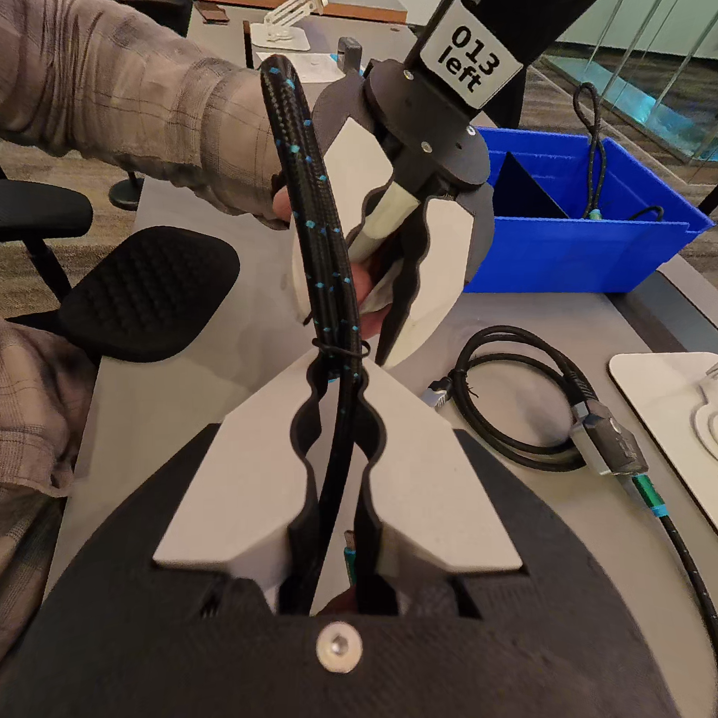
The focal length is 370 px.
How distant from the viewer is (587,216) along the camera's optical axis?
527 millimetres

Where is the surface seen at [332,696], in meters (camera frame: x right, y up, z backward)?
(-0.003, -0.041, -0.041)

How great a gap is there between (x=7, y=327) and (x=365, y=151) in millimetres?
284

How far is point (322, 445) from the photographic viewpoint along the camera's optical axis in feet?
0.990

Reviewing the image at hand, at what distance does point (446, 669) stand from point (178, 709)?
0.108 feet

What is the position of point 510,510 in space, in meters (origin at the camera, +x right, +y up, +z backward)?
(0.030, -0.030, -0.073)

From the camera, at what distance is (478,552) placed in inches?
2.53

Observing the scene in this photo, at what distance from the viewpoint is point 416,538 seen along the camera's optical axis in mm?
66

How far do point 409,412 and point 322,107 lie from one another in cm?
12.9

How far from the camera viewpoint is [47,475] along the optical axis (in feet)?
0.683

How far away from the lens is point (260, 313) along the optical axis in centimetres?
38.7

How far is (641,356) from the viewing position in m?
0.429

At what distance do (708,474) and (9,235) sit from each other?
705 mm

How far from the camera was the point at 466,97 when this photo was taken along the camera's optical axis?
0.653ft

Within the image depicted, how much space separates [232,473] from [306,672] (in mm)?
42

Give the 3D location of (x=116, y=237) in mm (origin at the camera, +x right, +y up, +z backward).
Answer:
(-1025, 499, -1559)

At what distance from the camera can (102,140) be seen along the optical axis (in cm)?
30.1
